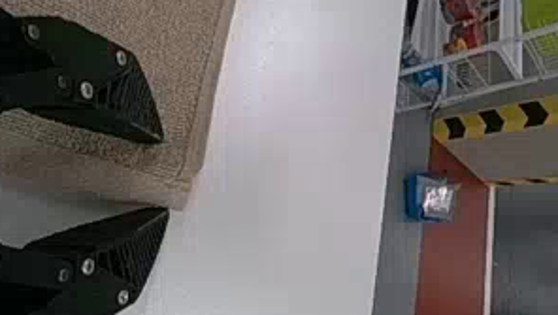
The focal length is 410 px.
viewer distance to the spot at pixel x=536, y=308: 3.13 meters
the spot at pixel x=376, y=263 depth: 0.32 meters
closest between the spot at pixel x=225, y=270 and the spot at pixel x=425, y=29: the spot at pixel x=225, y=270
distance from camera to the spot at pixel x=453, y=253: 2.19 meters
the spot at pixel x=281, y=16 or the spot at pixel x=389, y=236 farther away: the spot at pixel x=389, y=236
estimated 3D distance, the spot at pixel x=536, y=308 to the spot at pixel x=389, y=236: 2.27 meters
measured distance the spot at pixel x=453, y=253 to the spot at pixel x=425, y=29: 1.20 meters
